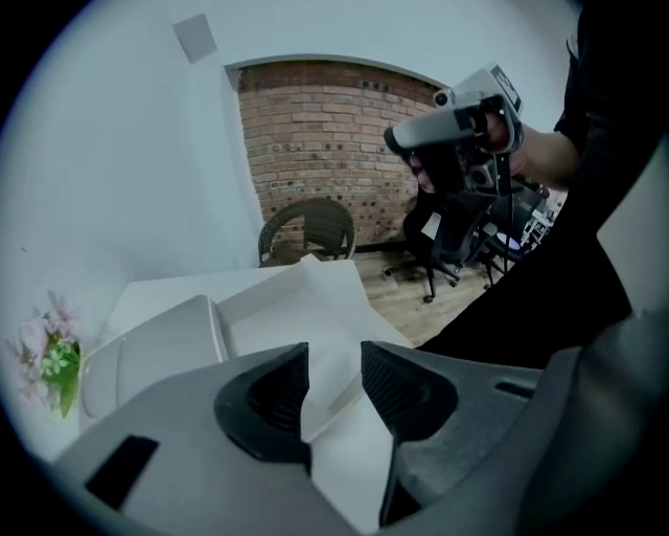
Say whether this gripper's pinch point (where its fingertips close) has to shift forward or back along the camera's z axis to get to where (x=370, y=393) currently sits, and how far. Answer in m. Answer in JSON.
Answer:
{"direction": "back", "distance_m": 0.027}

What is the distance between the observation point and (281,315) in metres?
0.212

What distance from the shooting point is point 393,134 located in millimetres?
106

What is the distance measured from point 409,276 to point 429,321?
0.438m

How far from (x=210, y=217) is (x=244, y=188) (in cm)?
26.5

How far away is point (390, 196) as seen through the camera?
1.184m

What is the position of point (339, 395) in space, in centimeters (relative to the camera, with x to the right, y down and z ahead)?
(0.4, 14.5, 15.1)

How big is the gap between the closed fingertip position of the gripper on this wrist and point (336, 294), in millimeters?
84

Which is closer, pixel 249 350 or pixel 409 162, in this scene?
pixel 409 162

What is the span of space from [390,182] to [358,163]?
0.306 m

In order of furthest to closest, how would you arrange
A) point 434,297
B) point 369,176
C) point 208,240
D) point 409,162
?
1. point 434,297
2. point 369,176
3. point 208,240
4. point 409,162

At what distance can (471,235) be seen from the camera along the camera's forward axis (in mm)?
755

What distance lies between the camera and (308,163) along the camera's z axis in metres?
0.916

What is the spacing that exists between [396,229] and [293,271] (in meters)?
1.447

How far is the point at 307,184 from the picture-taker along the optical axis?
3.331 ft

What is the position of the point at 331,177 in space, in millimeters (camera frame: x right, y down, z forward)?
(-24, -628, 1008)

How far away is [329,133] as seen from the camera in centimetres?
80.3

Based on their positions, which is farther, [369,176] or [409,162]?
[369,176]

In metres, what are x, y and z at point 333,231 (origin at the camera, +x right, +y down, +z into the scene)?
(-0.007, -0.192, 0.826)

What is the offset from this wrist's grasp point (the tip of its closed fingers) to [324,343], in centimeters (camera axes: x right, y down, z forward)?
(-2.2, 4.4, 8.1)

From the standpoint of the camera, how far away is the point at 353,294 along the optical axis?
27.1 cm

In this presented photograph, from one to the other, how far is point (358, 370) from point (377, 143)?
122.5 cm

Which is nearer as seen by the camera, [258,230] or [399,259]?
[258,230]

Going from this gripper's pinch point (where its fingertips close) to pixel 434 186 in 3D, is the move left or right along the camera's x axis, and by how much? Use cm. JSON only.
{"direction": "right", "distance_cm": 10.9}

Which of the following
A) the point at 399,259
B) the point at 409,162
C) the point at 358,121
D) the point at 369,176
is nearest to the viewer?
the point at 409,162

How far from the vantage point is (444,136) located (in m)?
0.097

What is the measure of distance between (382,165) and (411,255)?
3.030ft
